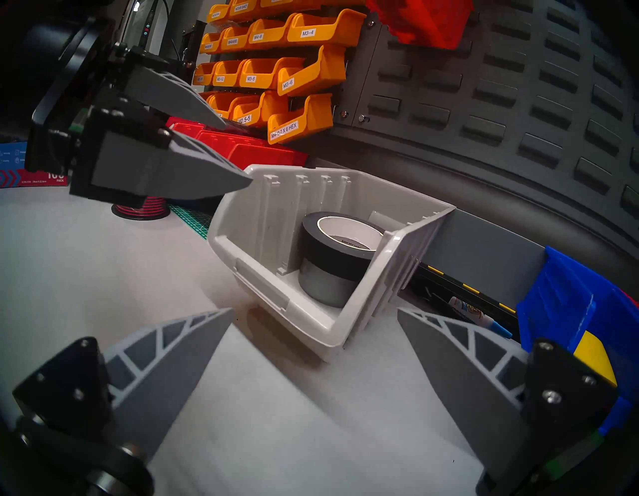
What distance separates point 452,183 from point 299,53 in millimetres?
361

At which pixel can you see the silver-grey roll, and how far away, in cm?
(325, 285), 24.5 cm

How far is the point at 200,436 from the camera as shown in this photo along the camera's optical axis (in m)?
0.135

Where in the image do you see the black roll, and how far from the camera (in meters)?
[332, 255], 0.219 meters

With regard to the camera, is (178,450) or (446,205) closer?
(178,450)

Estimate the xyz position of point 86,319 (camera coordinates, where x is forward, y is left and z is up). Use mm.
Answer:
(178, 201, -64)

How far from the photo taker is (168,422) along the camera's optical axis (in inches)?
2.48

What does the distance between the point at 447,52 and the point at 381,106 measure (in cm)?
11.7

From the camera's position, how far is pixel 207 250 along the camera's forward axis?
344 mm

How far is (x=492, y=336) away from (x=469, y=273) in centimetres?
25.3

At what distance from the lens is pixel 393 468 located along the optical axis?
0.145 metres

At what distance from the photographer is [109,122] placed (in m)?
0.069

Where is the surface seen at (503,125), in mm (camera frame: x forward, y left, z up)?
(258, -232, 149)

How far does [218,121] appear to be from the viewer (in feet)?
0.620

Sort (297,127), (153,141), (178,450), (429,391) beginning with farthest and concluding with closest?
(297,127) > (429,391) > (178,450) > (153,141)

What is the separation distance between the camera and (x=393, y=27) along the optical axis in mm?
257

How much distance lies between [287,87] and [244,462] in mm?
439

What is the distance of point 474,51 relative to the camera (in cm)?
25.7

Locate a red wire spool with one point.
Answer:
(145, 210)
